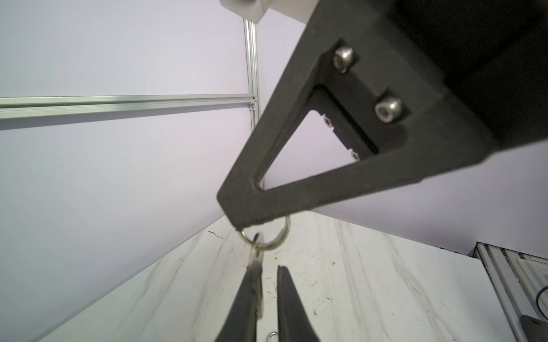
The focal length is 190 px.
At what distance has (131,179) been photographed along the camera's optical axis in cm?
46.8

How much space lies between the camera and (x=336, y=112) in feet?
0.28

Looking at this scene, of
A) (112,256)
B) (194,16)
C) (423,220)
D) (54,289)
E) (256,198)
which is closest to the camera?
(256,198)

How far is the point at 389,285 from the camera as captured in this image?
42.4cm

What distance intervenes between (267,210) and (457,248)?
0.76 m

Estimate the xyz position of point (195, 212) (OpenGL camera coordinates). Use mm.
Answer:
(-243, -136, -635)

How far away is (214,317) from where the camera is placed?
0.38 meters

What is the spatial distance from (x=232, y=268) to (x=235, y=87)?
1.818ft

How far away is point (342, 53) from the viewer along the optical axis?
60 mm

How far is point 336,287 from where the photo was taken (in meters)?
0.43

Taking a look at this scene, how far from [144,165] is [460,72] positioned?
1.869ft

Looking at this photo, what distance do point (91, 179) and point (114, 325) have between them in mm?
275

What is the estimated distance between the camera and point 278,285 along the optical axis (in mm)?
82

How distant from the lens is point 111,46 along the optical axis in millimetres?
397

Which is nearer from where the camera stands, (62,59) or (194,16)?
(62,59)

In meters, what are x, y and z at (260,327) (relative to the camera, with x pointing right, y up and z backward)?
(-0.016, -0.277, -0.358)

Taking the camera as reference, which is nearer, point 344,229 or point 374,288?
point 374,288

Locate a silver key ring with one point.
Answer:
(280, 238)
